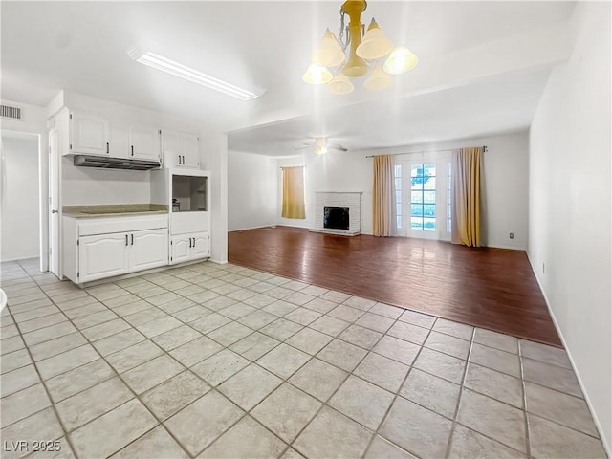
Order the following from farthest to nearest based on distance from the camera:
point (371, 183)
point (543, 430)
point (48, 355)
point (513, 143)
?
point (371, 183) → point (513, 143) → point (48, 355) → point (543, 430)

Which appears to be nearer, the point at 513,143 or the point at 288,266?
the point at 288,266

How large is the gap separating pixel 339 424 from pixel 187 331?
1555 millimetres

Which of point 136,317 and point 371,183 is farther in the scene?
point 371,183

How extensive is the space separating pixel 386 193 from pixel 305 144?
2.49 meters

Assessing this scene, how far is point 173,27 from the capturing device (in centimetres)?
222

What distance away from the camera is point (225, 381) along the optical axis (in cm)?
183

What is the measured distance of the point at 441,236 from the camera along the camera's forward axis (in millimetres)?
7000

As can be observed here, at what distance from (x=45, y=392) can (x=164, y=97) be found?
11.1 feet

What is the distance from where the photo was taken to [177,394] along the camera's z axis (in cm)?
170

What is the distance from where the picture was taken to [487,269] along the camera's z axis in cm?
446

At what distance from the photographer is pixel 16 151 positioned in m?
4.87

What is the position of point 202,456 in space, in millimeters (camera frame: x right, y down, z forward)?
(-471, 1031, 1298)

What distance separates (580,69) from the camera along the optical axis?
74.2 inches

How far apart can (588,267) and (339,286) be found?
2.40m

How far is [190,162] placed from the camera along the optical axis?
4824mm

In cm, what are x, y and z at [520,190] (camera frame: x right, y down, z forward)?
(444, -80, 591)

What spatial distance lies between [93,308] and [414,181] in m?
6.91

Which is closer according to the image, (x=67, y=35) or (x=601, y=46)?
(x=601, y=46)

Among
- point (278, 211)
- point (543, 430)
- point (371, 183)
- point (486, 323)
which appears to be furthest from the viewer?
point (278, 211)

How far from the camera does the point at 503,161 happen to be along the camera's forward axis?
6078 millimetres

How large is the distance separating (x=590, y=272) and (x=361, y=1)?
204 cm

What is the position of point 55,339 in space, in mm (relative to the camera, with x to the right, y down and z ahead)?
(-2028, 896, 2318)
